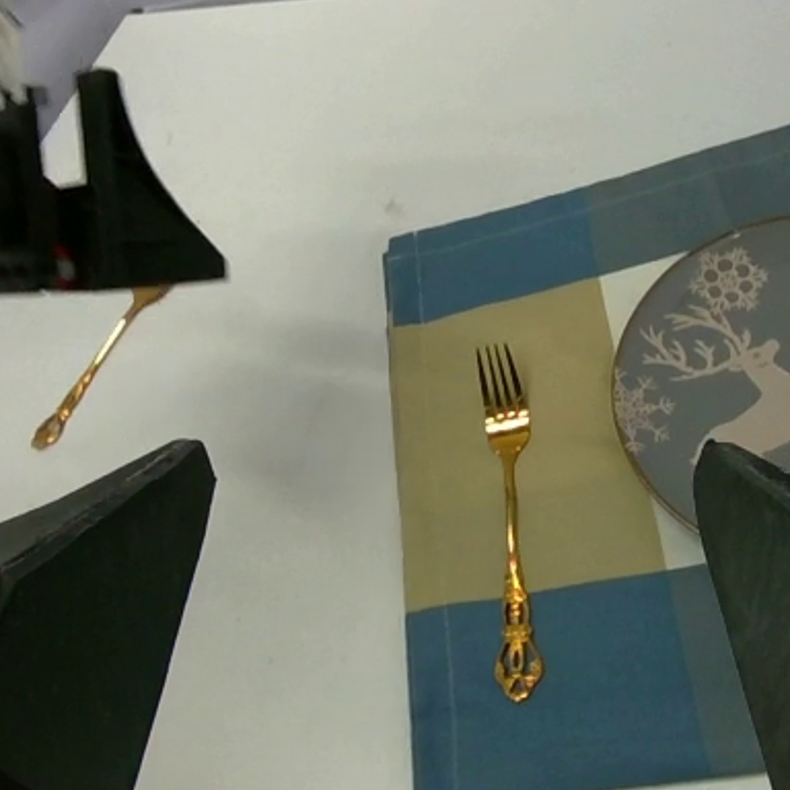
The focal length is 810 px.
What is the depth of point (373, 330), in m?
0.569
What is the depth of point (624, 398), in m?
0.457
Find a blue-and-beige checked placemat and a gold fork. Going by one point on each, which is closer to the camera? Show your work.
Blue-and-beige checked placemat: pixel (634, 704), depth ≈ 38.8 cm
Gold fork: pixel (507, 426), depth ≈ 48.7 cm
Comparison: 38.8 < 48.7
Answer: blue-and-beige checked placemat
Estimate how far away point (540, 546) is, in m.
0.446
